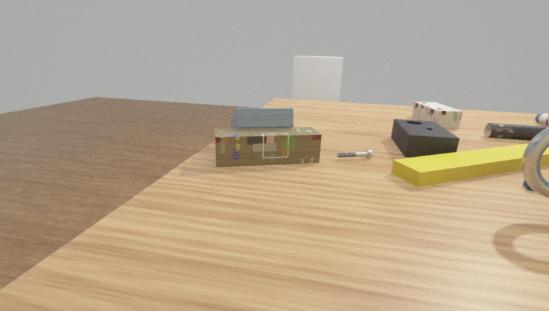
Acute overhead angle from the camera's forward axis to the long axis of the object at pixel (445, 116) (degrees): 2
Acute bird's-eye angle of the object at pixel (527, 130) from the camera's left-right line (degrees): 10
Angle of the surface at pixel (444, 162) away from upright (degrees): 90
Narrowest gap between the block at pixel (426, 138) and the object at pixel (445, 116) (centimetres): 8.5
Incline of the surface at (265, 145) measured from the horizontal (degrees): 90
